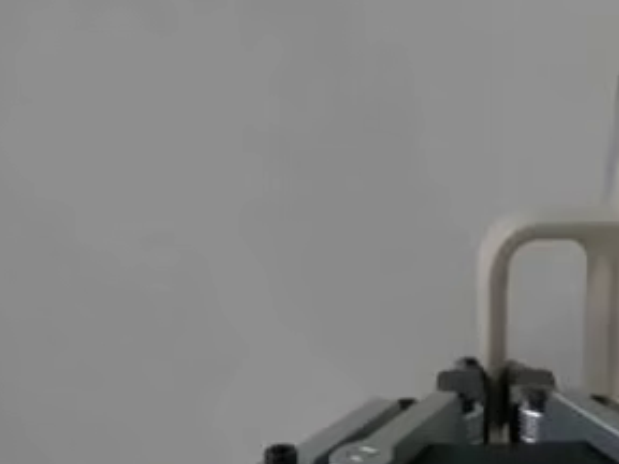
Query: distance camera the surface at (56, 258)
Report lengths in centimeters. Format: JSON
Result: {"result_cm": 63.2}
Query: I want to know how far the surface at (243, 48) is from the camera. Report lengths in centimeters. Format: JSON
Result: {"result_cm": 58.1}
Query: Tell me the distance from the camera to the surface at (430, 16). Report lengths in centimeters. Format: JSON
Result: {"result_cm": 54.9}
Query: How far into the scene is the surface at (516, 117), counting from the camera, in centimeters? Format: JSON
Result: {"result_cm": 54.5}
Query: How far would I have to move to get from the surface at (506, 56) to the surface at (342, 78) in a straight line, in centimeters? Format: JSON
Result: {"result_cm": 13.1}
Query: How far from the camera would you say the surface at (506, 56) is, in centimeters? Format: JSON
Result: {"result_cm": 54.0}
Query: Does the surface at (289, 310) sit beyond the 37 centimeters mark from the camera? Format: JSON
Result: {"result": true}
